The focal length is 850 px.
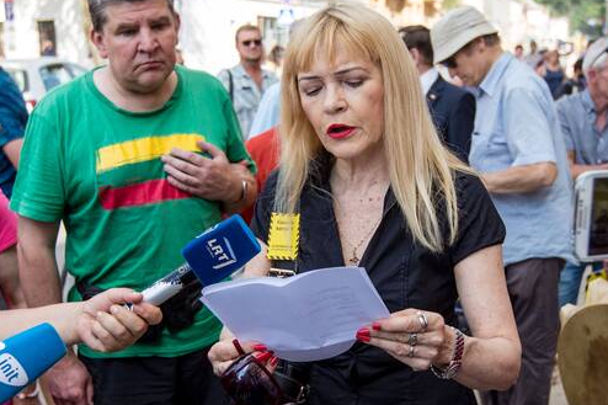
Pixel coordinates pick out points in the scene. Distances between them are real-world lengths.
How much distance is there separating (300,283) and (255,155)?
2315mm

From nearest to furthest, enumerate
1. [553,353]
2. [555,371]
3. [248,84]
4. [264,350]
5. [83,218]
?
[264,350] < [83,218] < [553,353] < [555,371] < [248,84]

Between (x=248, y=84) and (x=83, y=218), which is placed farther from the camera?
(x=248, y=84)

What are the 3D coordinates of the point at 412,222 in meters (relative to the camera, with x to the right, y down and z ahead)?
(0.27, 0.05, 2.09)

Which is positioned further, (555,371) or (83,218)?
(555,371)

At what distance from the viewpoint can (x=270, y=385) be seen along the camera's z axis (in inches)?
79.0

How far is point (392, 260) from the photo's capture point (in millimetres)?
2131

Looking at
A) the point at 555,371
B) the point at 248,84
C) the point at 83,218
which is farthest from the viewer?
the point at 248,84

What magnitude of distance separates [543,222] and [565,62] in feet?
152

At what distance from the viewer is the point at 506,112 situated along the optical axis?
4211 millimetres

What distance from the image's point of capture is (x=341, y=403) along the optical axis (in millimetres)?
2087

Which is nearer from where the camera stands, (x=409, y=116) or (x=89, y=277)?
(x=409, y=116)

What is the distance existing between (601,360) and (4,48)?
35.5 meters

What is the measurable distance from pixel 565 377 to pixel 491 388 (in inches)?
45.8

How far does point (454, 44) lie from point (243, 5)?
108 ft

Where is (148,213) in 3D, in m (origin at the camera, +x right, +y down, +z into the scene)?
(-0.52, 0.04, 2.86)

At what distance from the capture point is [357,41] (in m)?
2.22

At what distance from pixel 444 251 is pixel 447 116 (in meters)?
2.37

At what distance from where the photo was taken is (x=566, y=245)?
425 centimetres

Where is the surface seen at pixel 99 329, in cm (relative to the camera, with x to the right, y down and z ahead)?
(-47, 30, 197)

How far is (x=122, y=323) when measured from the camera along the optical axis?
195 centimetres

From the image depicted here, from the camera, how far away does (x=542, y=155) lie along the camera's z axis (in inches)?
163

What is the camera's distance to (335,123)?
2210 mm
